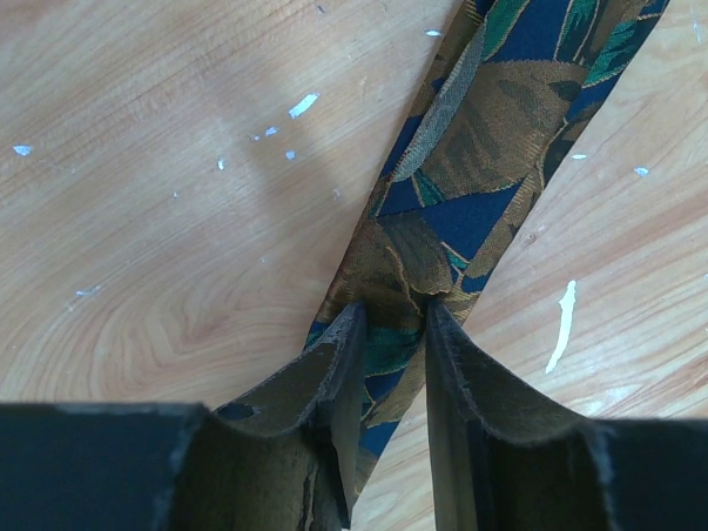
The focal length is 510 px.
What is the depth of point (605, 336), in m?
0.171
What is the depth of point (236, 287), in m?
0.146
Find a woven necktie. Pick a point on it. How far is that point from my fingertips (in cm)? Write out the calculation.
Where the fingertips would meet: at (395, 313), depth ≈ 14.9 cm
Woven necktie: at (551, 26), depth ≈ 12.7 cm
Forward = object depth − fingertip depth = 12.7 − 14.9 = -2.2 cm
Right of the fingertips ≈ 4.0 cm
Down from the fingertips ≈ -7.5 cm
Straight-line distance = √(forward² + right² + down²) = √((-2.2)² + 4.0² + (-7.5)²) = 8.8 cm
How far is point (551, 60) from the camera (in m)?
0.130
